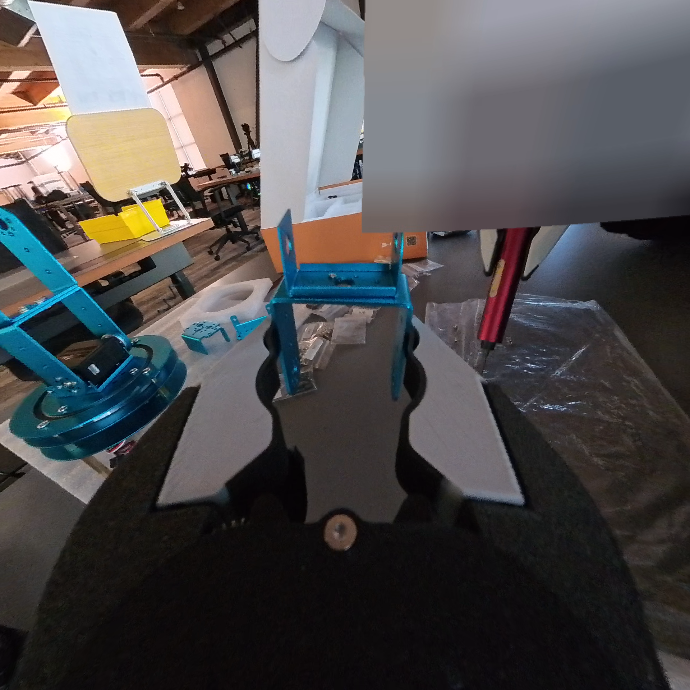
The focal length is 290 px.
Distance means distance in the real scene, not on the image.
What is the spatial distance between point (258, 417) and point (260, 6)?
499 mm

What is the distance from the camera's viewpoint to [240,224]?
12.247 ft

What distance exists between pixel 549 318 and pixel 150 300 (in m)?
3.344

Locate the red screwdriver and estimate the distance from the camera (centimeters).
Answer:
(500, 291), 23.4 centimeters

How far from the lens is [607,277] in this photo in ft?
1.104

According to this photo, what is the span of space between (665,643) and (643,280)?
33.9 cm

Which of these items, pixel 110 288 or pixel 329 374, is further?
pixel 110 288

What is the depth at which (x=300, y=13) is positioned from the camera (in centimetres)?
33.3

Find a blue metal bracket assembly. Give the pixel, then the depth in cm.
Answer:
(341,289), 11.1 cm

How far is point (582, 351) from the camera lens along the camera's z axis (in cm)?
25.9

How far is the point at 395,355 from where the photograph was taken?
0.450 ft

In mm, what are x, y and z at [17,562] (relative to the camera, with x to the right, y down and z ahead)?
(-242, 161, 214)

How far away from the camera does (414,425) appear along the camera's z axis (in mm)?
77

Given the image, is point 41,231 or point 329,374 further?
point 41,231

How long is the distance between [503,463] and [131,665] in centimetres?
7.3

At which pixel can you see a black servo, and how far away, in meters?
[103,359], 0.234 meters

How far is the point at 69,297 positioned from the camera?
23.2cm

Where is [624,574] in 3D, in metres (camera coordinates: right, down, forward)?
(0.048, 0.039, 0.050)

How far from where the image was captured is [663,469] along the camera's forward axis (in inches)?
6.89

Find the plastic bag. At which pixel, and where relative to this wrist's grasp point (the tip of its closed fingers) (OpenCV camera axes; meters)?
(560, 358), offset (0.192, 0.026, 0.106)

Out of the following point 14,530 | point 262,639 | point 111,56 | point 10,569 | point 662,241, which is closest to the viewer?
point 262,639
